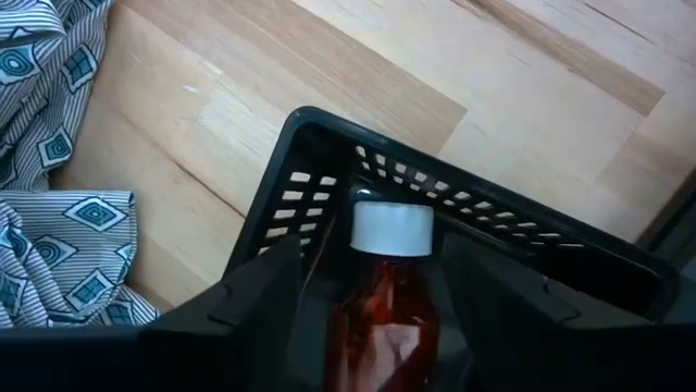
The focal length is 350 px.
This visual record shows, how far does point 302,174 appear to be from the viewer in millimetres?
138

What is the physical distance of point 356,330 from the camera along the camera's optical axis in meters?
0.117

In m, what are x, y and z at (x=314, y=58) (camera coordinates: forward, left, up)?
(0.163, 0.015, 0.063)

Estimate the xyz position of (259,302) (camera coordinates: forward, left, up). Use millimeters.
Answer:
(69, 17, -21)

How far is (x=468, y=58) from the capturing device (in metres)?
0.151

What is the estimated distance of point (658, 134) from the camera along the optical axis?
0.139 m

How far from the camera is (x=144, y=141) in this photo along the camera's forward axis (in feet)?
0.597

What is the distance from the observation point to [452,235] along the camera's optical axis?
10.4 centimetres

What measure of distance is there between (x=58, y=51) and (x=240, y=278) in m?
0.154

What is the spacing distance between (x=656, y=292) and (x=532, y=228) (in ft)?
0.114

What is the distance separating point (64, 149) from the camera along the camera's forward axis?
7.16 inches

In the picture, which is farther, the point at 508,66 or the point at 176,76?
the point at 176,76

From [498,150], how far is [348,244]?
0.253ft

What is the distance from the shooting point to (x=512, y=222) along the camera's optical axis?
4.72 inches

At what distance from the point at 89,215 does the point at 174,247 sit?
40mm

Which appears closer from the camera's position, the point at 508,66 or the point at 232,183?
the point at 508,66

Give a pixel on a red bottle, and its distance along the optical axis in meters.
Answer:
[383,294], 0.119 meters
